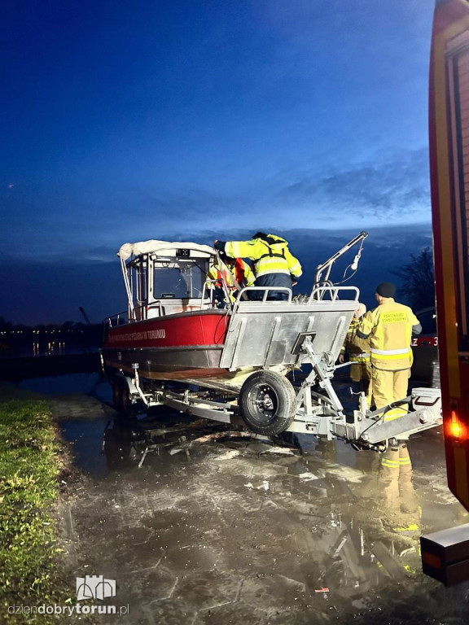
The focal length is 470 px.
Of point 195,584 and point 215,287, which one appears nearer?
point 195,584

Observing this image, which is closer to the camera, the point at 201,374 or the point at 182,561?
the point at 182,561

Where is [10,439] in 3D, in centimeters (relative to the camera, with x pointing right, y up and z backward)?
(-352, -200, -736)

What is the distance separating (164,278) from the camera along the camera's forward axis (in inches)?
375

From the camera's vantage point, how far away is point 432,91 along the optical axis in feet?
8.43

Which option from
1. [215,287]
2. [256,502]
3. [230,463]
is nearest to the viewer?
[256,502]

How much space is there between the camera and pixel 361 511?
183 inches

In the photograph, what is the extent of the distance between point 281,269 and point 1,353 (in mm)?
25576

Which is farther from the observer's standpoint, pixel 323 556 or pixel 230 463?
pixel 230 463

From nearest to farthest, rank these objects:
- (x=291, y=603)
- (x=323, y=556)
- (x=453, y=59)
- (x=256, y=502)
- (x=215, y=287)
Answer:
(x=453, y=59)
(x=291, y=603)
(x=323, y=556)
(x=256, y=502)
(x=215, y=287)

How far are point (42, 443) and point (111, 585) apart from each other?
4.29 metres

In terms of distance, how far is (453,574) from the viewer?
2178mm

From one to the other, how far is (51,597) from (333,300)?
187 inches

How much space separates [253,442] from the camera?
7.39 meters

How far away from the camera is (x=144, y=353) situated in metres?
8.08

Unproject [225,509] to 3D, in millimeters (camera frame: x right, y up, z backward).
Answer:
(-97, -2039, -4816)

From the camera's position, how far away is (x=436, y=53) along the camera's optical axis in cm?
255

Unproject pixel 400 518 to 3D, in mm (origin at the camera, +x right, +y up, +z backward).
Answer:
(1574, -1960, -4430)

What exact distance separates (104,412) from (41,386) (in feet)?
17.8

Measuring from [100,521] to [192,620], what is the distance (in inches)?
75.5

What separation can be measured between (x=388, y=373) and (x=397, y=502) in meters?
1.77

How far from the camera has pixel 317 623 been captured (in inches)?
117

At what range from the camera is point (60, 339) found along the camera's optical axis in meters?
42.6
